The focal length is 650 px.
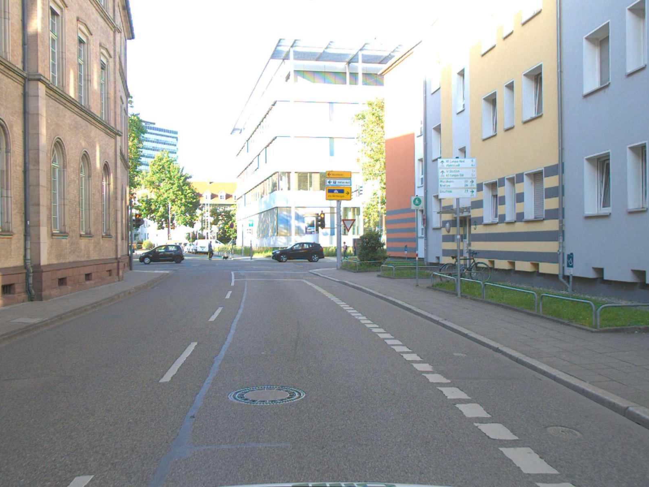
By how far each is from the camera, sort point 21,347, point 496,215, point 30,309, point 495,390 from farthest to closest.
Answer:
point 496,215 > point 30,309 > point 21,347 > point 495,390

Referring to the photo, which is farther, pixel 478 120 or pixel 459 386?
pixel 478 120

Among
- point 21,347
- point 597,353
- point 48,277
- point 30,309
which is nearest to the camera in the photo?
point 597,353

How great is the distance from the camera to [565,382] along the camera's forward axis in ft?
24.2

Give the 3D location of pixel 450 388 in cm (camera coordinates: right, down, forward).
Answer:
(132, 145, 694)

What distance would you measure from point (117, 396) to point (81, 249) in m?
16.6

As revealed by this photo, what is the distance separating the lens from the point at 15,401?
21.9 feet

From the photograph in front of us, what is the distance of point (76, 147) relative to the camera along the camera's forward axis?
21643mm

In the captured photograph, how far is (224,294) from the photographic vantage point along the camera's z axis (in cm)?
2034

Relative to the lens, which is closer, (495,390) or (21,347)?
(495,390)

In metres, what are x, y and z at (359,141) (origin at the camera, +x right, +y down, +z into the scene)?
(3.52, -9.67, 65.45)

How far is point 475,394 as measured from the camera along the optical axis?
6732 millimetres

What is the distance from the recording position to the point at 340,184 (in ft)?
122

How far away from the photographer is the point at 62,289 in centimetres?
1957

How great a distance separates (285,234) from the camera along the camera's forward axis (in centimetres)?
7306

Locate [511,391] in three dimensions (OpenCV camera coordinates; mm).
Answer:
(1939, 1461, 6840)

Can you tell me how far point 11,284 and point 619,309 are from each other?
14.3 m

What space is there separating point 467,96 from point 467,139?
1504mm

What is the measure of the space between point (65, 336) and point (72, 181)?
10.6 meters

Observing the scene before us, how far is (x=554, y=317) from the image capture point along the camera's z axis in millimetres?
11949

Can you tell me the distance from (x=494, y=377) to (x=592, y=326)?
12.9ft

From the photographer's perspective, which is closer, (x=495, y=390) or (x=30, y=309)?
(x=495, y=390)

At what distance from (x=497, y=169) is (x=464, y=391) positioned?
617 inches
